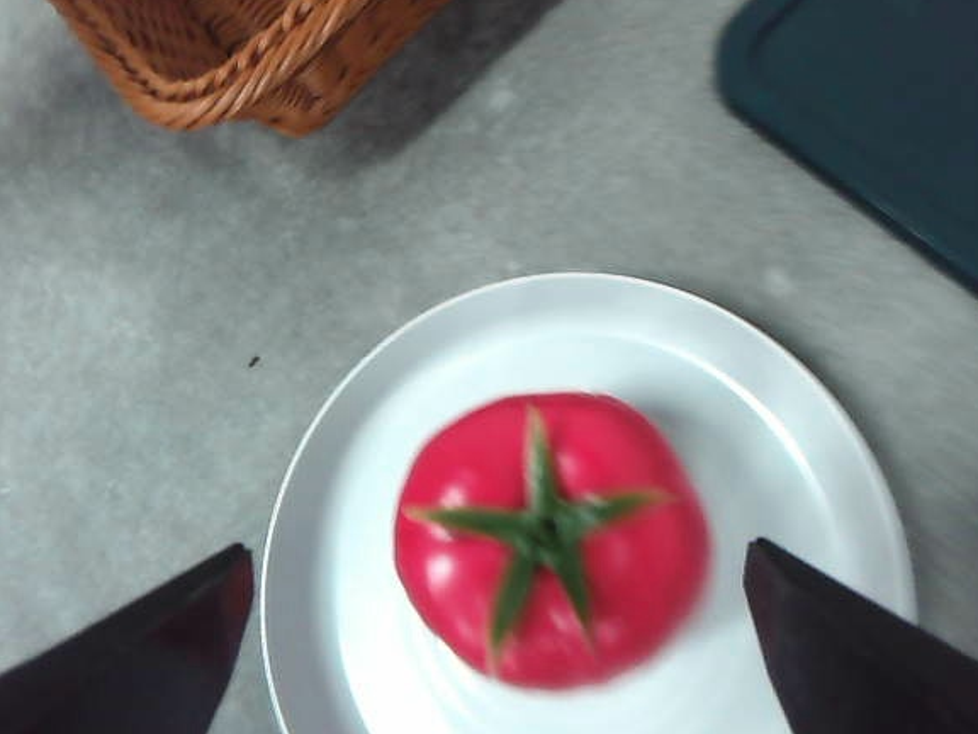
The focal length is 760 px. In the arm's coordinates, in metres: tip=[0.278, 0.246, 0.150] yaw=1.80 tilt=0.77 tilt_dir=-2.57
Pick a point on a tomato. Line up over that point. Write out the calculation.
Tomato: pixel (550, 536)
Spot straight below the gripper: (569, 590)
Gap right in the image ≈ -0.004 m
Gap up in the image ≈ 0.011 m
Image right, in the arm's axes = (cos(yaw), sin(yaw)) = (cos(1.80), sin(1.80)) = (-0.227, 0.974)
Image up, in the arm's axes = (-sin(yaw), cos(yaw)) = (-0.974, -0.227)
Move = gap right × image right + gap up × image up = -0.004 × (-0.227, 0.974) + 0.011 × (-0.974, -0.227) = (-0.010, -0.006) m
Target = tip + move = (0.278, 0.246) + (-0.010, -0.006) = (0.268, 0.240) m
Distance to move = √((-0.010)² + (-0.006)²) = 0.012 m
Already lined up (within 0.02 m)? 0.012 < 0.02, so yes
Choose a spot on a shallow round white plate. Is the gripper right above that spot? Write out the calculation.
Shallow round white plate: pixel (377, 707)
Spot straight below the gripper: (569, 590)
Gap right in the image ≈ -0.075 m
Gap up in the image ≈ -0.029 m
Image right, in the arm's axes = (cos(yaw), sin(yaw)) = (cos(1.80), sin(1.80)) = (-0.227, 0.974)
Image up, in the arm's axes = (-sin(yaw), cos(yaw)) = (-0.974, -0.227)
Move = gap right × image right + gap up × image up = -0.075 × (-0.227, 0.974) + (-0.029) × (-0.974, -0.227) = (0.045, -0.066) m
Target = tip + move = (0.278, 0.246) + (0.045, -0.066) = (0.323, 0.180) m
Distance to move = √(0.045² + (-0.066)²) = 0.080 m
Lined up (within 0.02 m)? 0.080 ≥ 0.02, so no
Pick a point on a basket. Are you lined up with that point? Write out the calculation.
Basket: pixel (201, 51)
Spot straight below the gripper: (569, 590)
Gap right in the image ≈ -0.154 m
Gap up in the image ≈ 0.213 m
Image right, in the arm's axes = (cos(yaw), sin(yaw)) = (cos(1.80), sin(1.80)) = (-0.227, 0.974)
Image up, in the arm's axes = (-sin(yaw), cos(yaw)) = (-0.974, -0.227)
Move = gap right × image right + gap up × image up = -0.154 × (-0.227, 0.974) + 0.213 × (-0.974, -0.227) = (-0.173, -0.198) m
Target = tip + move = (0.278, 0.246) + (-0.173, -0.198) = (0.105, 0.048) m
Distance to move = √((-0.173)² + (-0.198)²) = 0.263 m
Lined up (within 0.02 m)? 0.263 ≥ 0.02, so no
